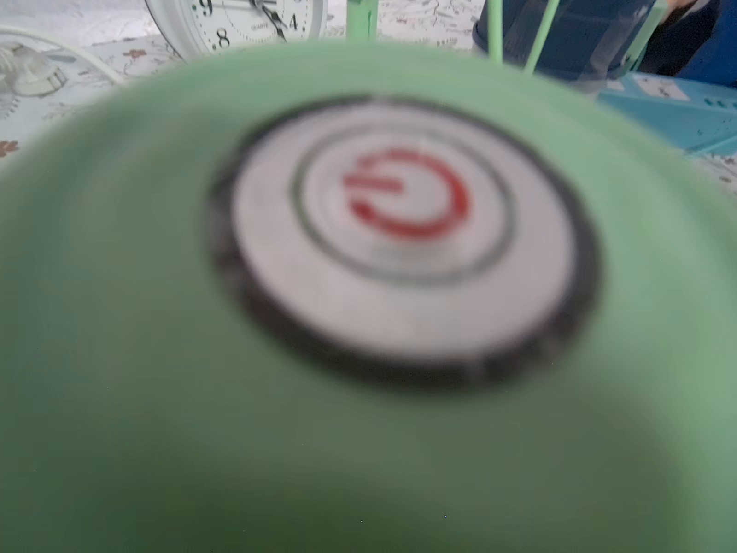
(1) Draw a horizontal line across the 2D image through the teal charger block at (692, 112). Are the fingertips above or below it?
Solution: below
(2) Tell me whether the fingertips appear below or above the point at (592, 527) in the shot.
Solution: above
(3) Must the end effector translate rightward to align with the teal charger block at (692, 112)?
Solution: yep
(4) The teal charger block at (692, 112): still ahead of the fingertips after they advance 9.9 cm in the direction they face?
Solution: yep
